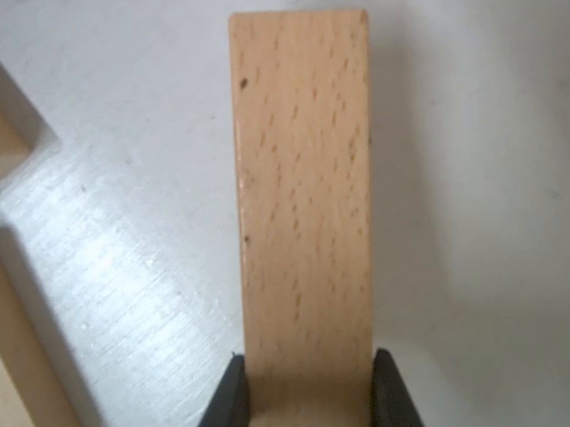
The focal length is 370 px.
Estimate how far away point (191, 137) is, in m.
0.114
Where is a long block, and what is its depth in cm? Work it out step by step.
Pixel: (298, 54)
Edge pixels: (240, 223), (370, 219)
Size in the image = sqrt((370 - 240)**2 + (223 - 219)**2) = 130 px
True size ~ 2.9 cm
Depth = focal length * true size / size in the image = 370 * 2.9 / 130 = 8.3 cm
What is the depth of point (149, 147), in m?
0.114
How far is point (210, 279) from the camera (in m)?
0.117
